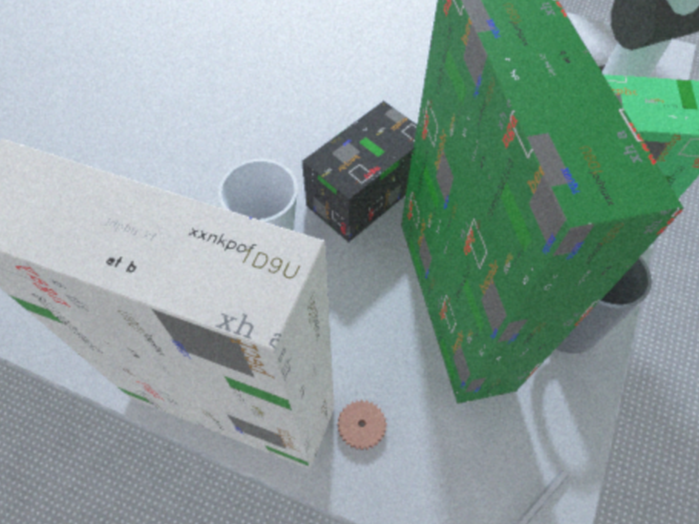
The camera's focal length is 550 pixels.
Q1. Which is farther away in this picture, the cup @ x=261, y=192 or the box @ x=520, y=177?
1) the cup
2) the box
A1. 1)

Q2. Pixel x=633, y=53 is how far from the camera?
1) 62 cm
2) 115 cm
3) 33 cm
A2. 1)

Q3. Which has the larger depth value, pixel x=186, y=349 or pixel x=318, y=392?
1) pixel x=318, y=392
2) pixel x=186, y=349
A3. 1)

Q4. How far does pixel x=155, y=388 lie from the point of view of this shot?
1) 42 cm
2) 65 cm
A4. 1)

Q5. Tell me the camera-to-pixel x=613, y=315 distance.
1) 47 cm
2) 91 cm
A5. 1)

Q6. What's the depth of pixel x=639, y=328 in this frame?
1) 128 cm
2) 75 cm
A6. 1)

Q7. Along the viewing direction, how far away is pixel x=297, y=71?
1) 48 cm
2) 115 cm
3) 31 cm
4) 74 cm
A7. 4)

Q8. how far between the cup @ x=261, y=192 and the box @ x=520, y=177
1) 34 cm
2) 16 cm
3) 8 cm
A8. 1)

